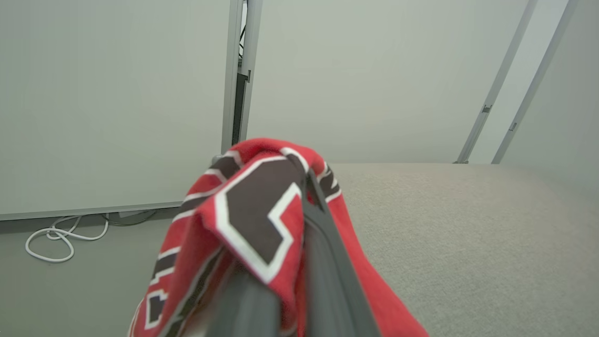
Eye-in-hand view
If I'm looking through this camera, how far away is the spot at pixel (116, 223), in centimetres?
around 78.1 cm
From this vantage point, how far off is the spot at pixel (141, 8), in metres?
around 0.544 m
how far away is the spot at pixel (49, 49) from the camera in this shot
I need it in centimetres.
around 51.3 cm
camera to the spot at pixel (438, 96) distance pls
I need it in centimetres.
around 102.6 cm
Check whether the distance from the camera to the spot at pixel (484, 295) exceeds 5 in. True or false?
true
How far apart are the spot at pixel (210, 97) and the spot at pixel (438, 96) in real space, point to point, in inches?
around 34.5 in
